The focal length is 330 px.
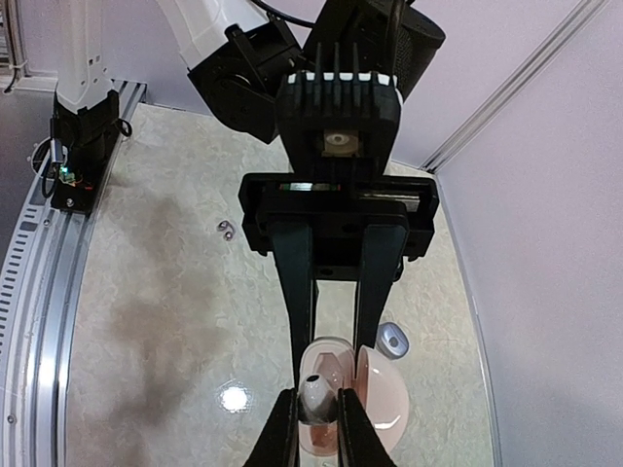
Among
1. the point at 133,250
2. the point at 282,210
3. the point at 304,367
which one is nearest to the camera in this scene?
the point at 304,367

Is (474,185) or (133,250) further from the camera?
(474,185)

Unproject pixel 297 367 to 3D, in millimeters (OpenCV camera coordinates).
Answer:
(-7, 57, 133)

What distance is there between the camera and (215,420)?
14.14 inches

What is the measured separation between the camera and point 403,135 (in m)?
0.762

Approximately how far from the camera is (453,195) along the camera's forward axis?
781 millimetres

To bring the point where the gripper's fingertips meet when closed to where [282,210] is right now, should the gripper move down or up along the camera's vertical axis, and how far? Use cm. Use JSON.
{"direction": "up", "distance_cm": 6.2}

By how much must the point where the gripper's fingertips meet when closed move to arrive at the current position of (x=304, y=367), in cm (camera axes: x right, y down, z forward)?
(-0.4, -0.3, 2.2)

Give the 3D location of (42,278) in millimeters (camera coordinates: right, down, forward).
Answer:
(-363, 62, 340)

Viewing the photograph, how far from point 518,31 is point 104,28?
804mm

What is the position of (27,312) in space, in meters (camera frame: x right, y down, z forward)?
(-0.369, 0.104, 0.310)

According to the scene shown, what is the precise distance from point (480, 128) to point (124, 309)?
0.808m

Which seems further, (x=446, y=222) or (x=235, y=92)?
(x=446, y=222)

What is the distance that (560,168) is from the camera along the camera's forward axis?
507mm

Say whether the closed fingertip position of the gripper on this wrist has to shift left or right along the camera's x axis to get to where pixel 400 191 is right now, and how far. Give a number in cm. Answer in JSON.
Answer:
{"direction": "right", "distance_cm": 4.2}

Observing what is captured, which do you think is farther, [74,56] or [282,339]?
[282,339]

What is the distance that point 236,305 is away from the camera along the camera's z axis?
0.448 meters

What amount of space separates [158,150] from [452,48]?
585mm

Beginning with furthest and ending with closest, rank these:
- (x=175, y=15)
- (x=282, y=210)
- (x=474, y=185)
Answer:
1. (x=474, y=185)
2. (x=175, y=15)
3. (x=282, y=210)

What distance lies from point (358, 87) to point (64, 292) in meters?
0.446

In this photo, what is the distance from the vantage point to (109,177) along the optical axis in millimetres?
453

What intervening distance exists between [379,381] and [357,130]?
3.22 inches

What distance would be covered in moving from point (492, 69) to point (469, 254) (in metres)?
0.421

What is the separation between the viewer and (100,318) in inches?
14.07

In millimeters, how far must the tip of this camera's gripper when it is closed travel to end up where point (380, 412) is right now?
25

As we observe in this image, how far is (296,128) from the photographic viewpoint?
3.74 inches

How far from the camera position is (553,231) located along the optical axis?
51.3 centimetres
